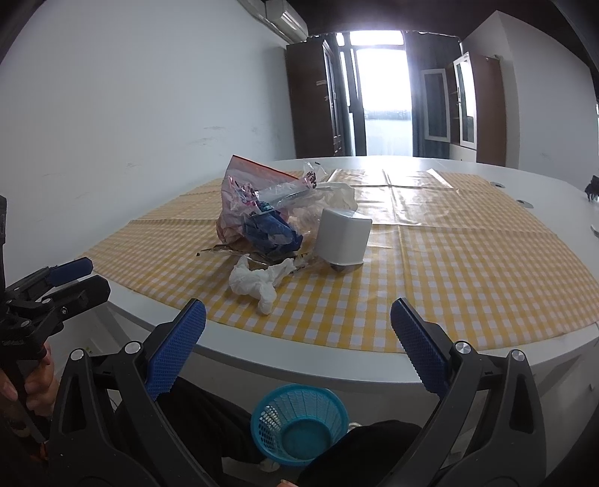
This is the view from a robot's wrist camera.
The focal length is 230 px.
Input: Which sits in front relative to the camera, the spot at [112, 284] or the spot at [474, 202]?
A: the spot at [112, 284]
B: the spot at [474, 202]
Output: A
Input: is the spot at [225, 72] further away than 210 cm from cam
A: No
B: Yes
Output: A
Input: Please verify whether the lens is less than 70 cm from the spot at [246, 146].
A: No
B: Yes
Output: A
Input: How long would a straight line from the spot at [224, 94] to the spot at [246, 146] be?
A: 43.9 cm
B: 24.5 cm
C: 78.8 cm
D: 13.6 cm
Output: A
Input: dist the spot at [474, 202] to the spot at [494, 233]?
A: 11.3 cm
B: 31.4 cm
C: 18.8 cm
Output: C
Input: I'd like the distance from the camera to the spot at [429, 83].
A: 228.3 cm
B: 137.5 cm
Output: A
